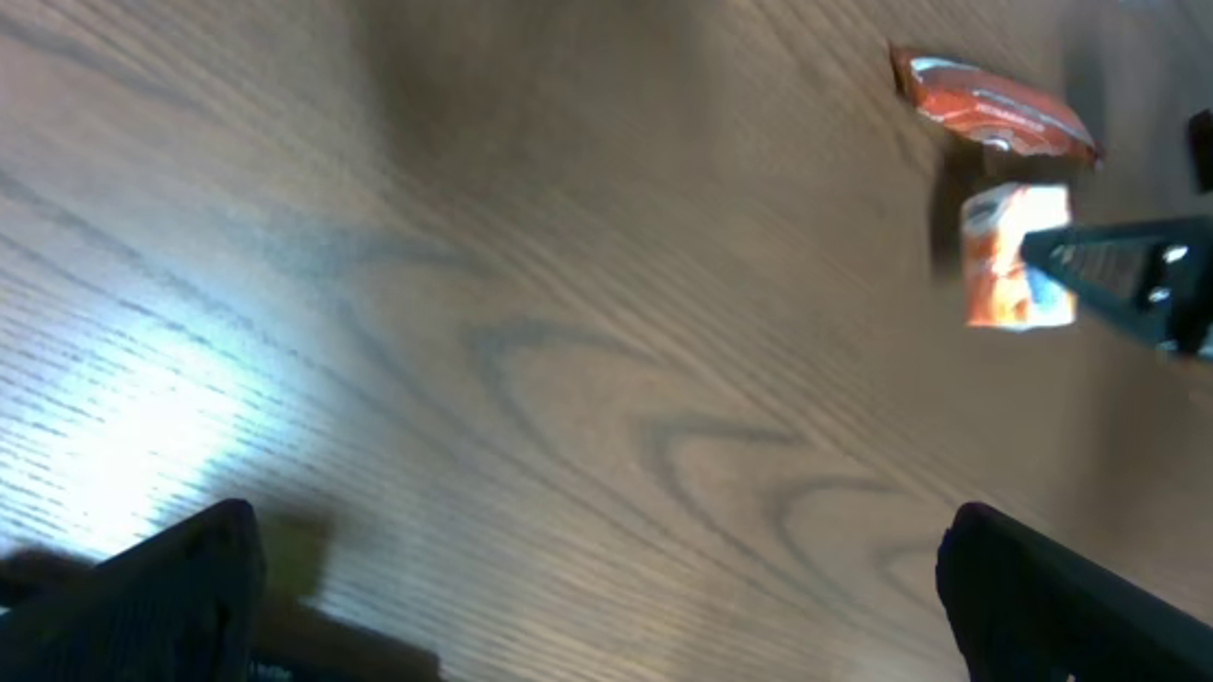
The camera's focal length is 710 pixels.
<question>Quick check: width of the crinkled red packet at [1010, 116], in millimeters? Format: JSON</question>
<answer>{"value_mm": 41}</answer>
